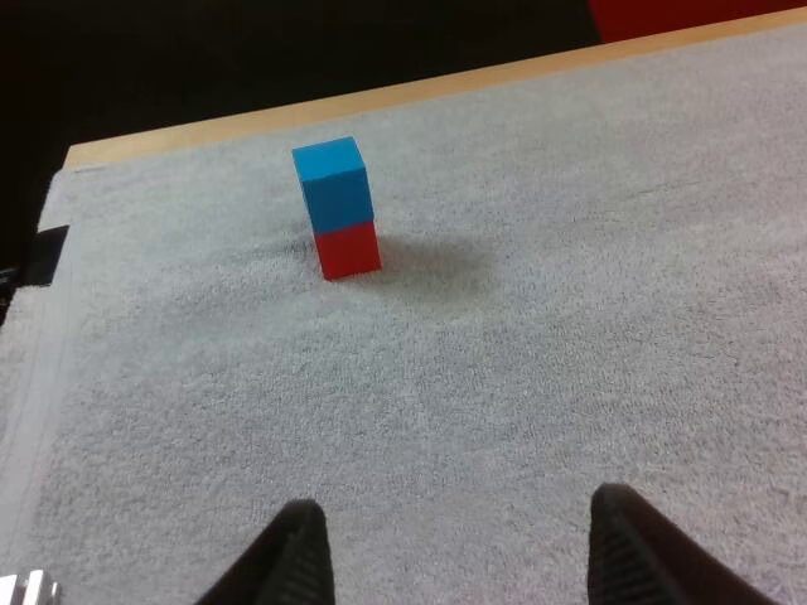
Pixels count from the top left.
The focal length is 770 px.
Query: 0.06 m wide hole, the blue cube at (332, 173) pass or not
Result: yes
